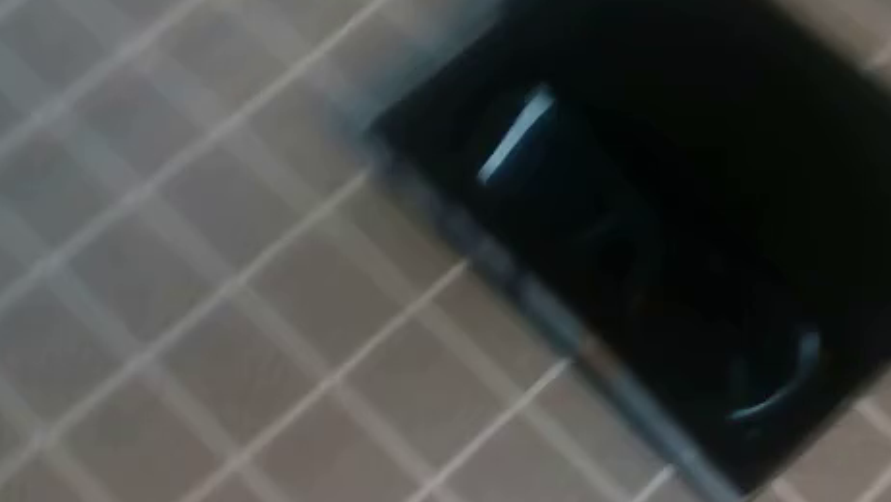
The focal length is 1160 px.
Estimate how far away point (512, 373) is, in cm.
37.6
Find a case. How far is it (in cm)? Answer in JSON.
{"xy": [706, 192], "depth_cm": 35.9}
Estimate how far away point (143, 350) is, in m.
0.376
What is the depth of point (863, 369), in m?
0.339
